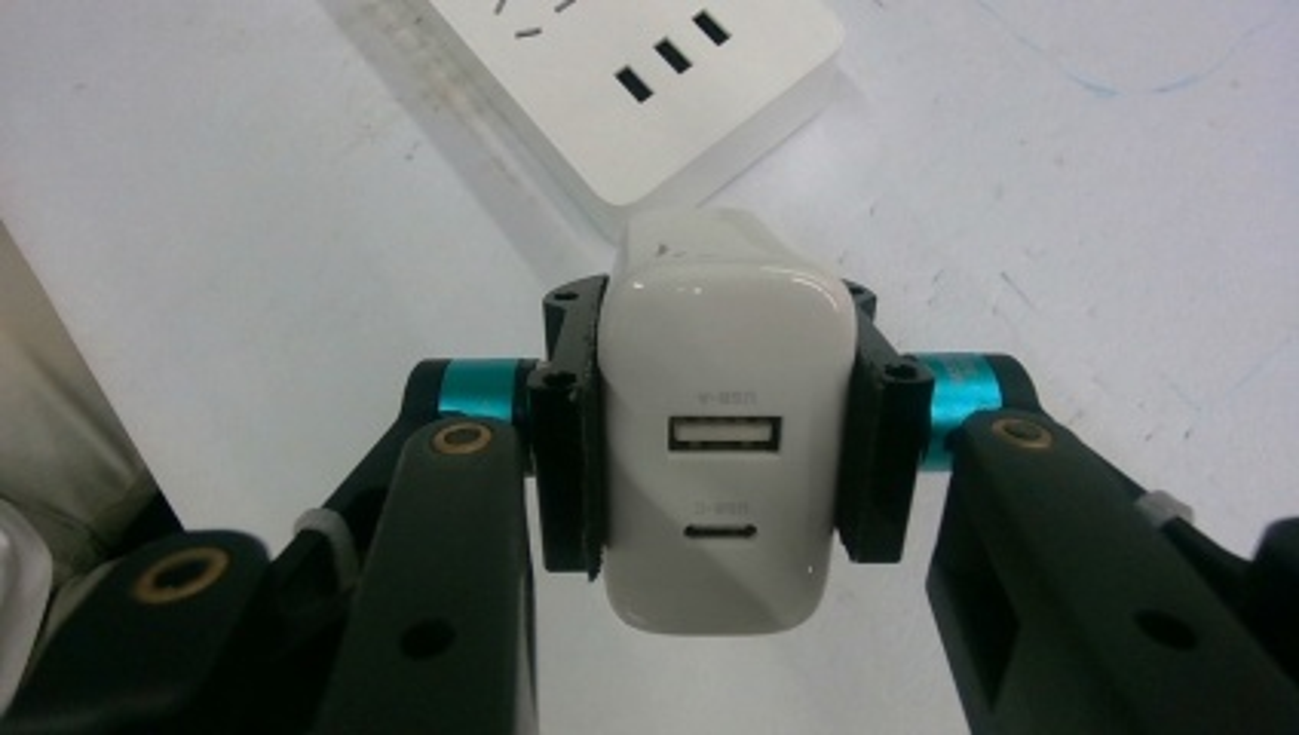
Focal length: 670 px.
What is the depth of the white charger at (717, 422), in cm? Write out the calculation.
Physical size ~ 3.2 cm
Edges: (608, 422), (840, 422)
Size in the image = 840 - 608 = 232 px
Distance = focal length * physical size / size in the image = 670 * 3.2 / 232 = 9.2 cm
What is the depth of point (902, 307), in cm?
19.8
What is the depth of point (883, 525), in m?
0.089
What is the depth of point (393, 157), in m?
0.220
